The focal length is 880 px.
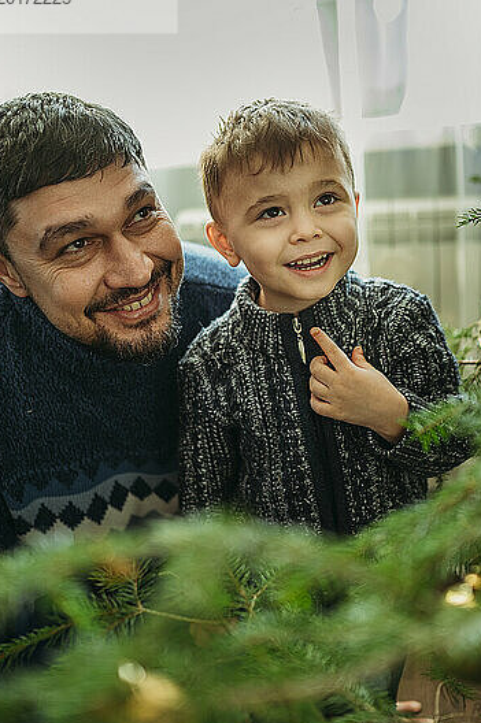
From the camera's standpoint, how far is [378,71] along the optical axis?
233 centimetres

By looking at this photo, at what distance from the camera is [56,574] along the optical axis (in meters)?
0.43

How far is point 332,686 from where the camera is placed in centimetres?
36

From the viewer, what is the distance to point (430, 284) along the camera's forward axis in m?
2.45

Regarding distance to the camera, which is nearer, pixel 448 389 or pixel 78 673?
pixel 78 673

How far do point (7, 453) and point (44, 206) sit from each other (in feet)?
1.24

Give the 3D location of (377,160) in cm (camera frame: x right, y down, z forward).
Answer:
(38, -55, 241)

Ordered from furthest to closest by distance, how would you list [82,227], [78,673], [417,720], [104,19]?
[104,19]
[82,227]
[417,720]
[78,673]

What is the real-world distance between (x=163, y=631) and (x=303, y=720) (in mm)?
76

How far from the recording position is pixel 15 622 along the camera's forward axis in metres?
1.19

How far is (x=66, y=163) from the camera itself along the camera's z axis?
110 cm

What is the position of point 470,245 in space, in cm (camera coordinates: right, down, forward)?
(64, -32, 241)

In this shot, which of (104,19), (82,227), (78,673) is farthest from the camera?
(104,19)

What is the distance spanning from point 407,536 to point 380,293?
77 centimetres

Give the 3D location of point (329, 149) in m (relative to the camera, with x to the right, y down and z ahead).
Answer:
(0.11, -0.26, 1.07)

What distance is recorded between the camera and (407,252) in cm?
244

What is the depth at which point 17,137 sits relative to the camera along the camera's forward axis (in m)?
1.10

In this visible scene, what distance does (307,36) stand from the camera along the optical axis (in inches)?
90.5

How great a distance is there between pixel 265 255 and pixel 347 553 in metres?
0.69

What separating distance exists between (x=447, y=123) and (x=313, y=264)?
1.45 metres

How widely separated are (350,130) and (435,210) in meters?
0.32

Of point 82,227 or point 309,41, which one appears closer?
point 82,227
